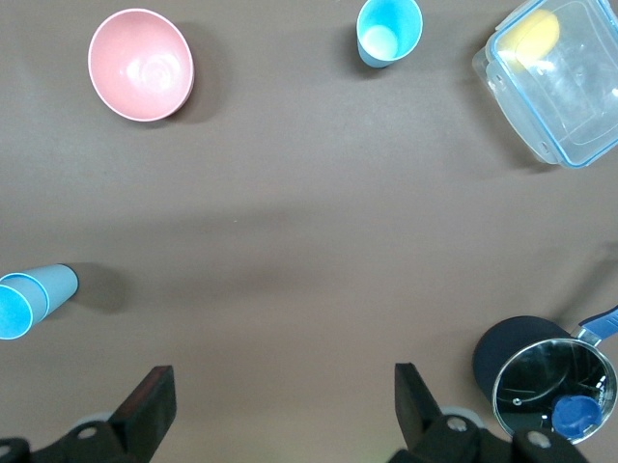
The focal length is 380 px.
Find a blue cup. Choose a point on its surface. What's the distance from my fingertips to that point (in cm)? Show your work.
Where the fingertips would meet: at (286, 368), depth ≈ 16.4 cm
Blue cup: at (389, 24), depth ≈ 49.5 cm
Ahead = object depth − fingertip depth = 49.5 − 16.4 = 33.1 cm
Right of the fingertips ≈ 11.5 cm
Down from the fingertips ≈ -33.8 cm
Total distance = √(ahead² + right² + down²) = √(33.1² + 11.5² + (-33.8)²) = 48.7 cm
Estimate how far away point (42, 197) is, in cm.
56.4
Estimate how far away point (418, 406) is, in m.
0.116
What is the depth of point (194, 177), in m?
0.552
